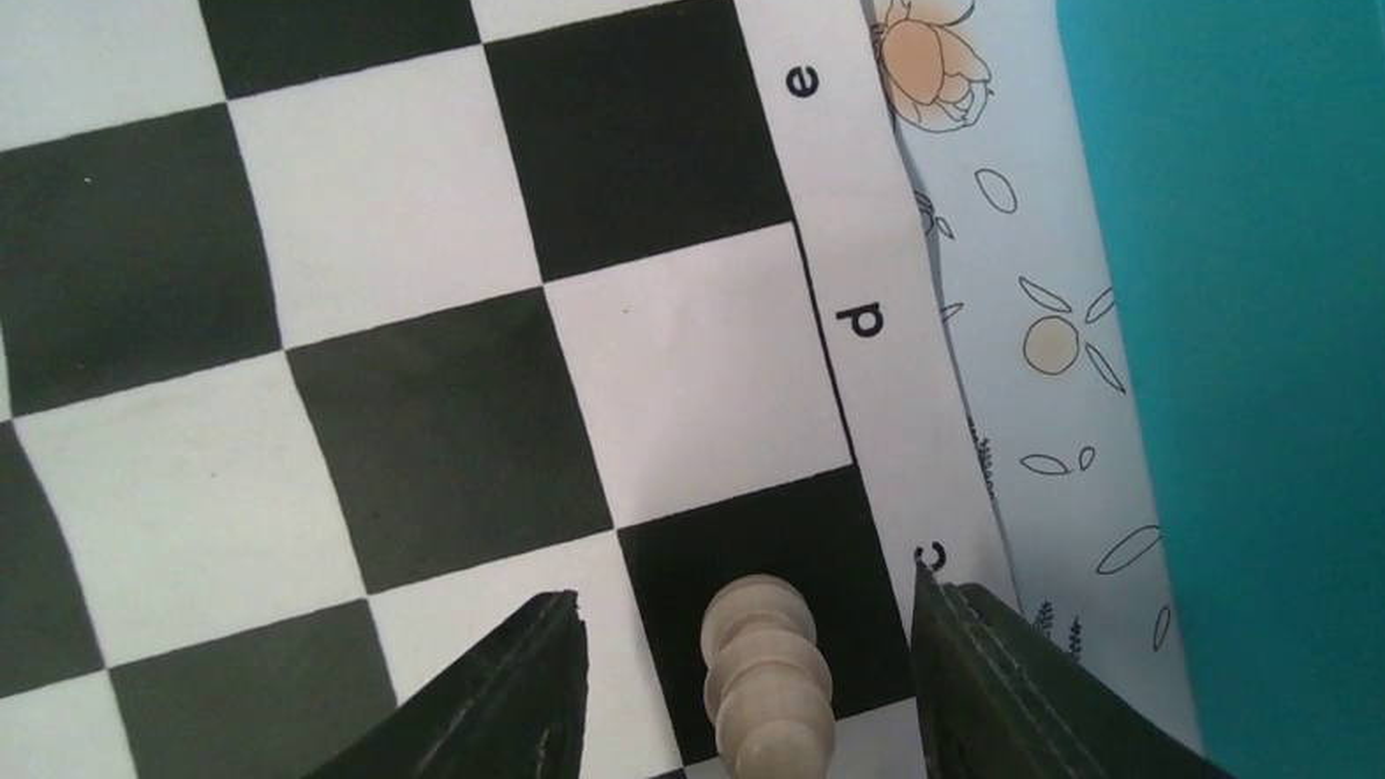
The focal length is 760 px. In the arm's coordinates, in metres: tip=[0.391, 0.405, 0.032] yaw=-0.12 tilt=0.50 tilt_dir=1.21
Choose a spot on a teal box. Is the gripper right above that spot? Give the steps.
Teal box: at (1278, 57)
Where the gripper would land: (765, 631)
Offset right in the picture ~ 0.051 m
Offset up in the picture ~ 0.065 m
Picture right, in the arm's axes = (cos(yaw), sin(yaw)) = (cos(-0.12), sin(-0.12)) = (0.993, -0.120)
Picture up, in the arm's axes = (-sin(yaw), cos(yaw)) = (0.120, 0.993)
Move = offset right * picture right + offset up * picture up = 0.051 * (0.993, -0.120) + 0.065 * (0.120, 0.993) = (0.058, 0.058) m
Target = tip + move = (0.391, 0.405) + (0.058, 0.058) = (0.449, 0.463) m
Distance to move = sqrt(0.058**2 + 0.058**2) = 0.082 m
Lined up (within 0.02 m)? 0.082 >= 0.02, so no
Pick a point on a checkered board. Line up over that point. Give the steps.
Checkered board: at (474, 337)
Where the gripper would land: (765, 631)
Offset right in the picture ~ -0.041 m
Offset up in the picture ~ 0.038 m
Picture right, in the arm's axes = (cos(yaw), sin(yaw)) = (cos(-0.12), sin(-0.12)) = (0.993, -0.120)
Picture up, in the arm's axes = (-sin(yaw), cos(yaw)) = (0.120, 0.993)
Move = offset right * picture right + offset up * picture up = -0.041 * (0.993, -0.120) + 0.038 * (0.120, 0.993) = (-0.036, 0.043) m
Target = tip + move = (0.391, 0.405) + (-0.036, 0.043) = (0.355, 0.448) m
Distance to move = sqrt((-0.036)**2 + 0.043**2) = 0.056 m
Lined up before moving (within 0.02 m)? 0.056 >= 0.02, so no
